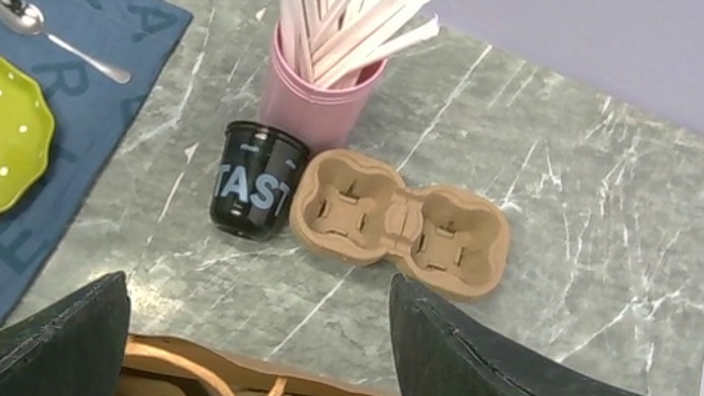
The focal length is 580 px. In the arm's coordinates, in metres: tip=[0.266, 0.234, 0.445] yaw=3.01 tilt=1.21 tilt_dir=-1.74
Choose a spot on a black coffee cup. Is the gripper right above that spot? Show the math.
Black coffee cup: pixel (263, 160)
Going straight down, the gripper lands at: (231, 384)
Offset right in the picture: about 0.022 m
Offset up in the picture: about 0.202 m
Picture right, in the arm's axes = (cos(yaw), sin(yaw)) = (cos(3.01), sin(3.01)) = (-0.991, 0.131)
Picture up, in the arm's axes = (-sin(yaw), cos(yaw)) = (-0.131, -0.991)
Move = offset right * picture right + offset up * picture up = 0.022 * (-0.991, 0.131) + 0.202 * (-0.131, -0.991) = (-0.048, -0.197) m
New position = tip + move = (0.266, 0.234) + (-0.048, -0.197) = (0.218, 0.037) m
Distance to move = sqrt((-0.048)^2 + (-0.197)^2) = 0.203 m
Lined up (within 0.02 m)? 0.203 >= 0.02, so no
